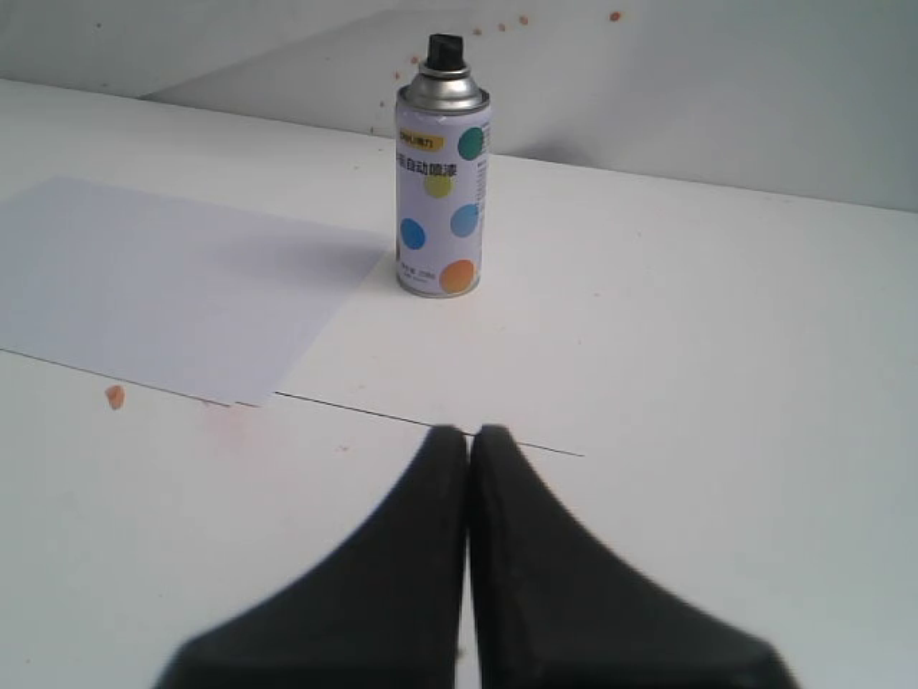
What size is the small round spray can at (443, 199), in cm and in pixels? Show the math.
Real size ≈ 16.6 cm
Edge pixels: (443, 35), (443, 296)
Apparent size = 296 - 35 = 261 px
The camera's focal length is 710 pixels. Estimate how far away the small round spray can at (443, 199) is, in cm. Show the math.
Depth = focal length * real size / apparent size = 710 * 16.6 / 261 = 45.2 cm
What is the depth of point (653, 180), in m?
0.689
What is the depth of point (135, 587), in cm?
29.6
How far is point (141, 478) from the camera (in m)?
0.345
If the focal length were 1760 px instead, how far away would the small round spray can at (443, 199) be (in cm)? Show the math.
Depth = focal length * real size / apparent size = 1760 * 16.6 / 261 = 111.9 cm
